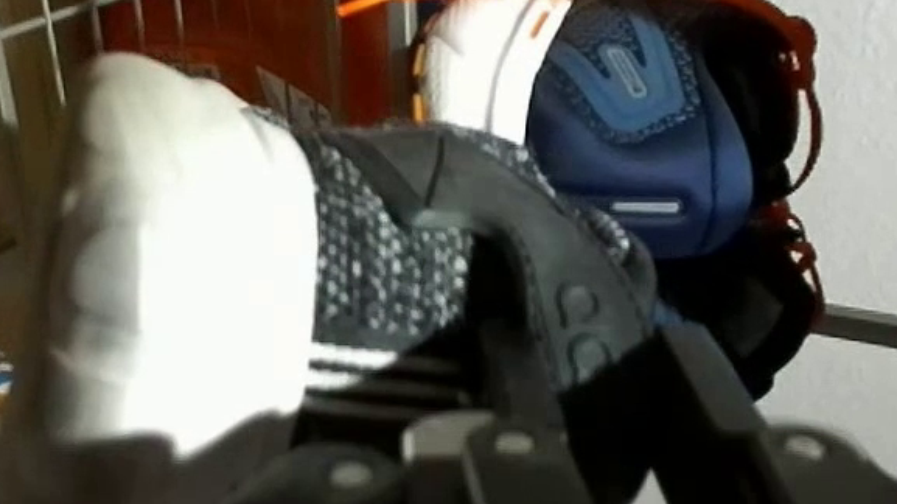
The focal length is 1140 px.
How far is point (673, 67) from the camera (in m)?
0.370
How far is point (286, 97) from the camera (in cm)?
80.1
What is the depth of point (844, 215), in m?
1.002
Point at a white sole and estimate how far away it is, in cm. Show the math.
Position in the image: (162, 371)
Opposite edges: (28, 318), (306, 371)
Span in the image = sqrt((306 - 28)**2 + (371 - 318)**2) = 283 px
Real span ~ 4.0 cm
Distance from the camera = focal length * real span / span in the image = 1140 * 4.0 / 283 = 16.1 cm
